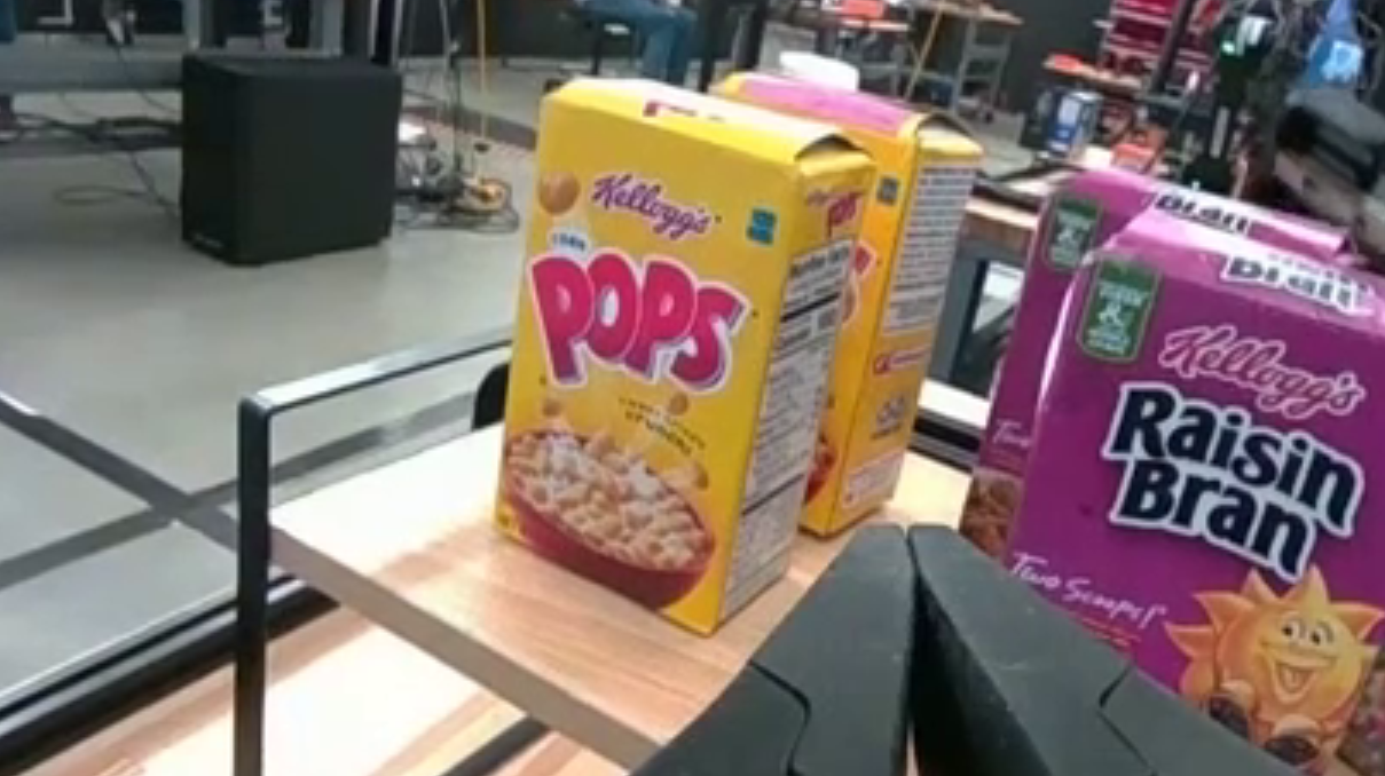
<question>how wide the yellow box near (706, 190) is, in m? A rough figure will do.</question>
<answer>0.08 meters</answer>
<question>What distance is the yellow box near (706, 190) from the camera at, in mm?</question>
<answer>259 millimeters</answer>
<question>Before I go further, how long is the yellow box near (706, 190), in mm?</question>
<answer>130 millimeters</answer>
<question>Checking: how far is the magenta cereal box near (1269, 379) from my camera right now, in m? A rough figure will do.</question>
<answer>0.21 meters</answer>
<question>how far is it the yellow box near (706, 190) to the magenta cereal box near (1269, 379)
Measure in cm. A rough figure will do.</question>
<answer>13 centimeters</answer>
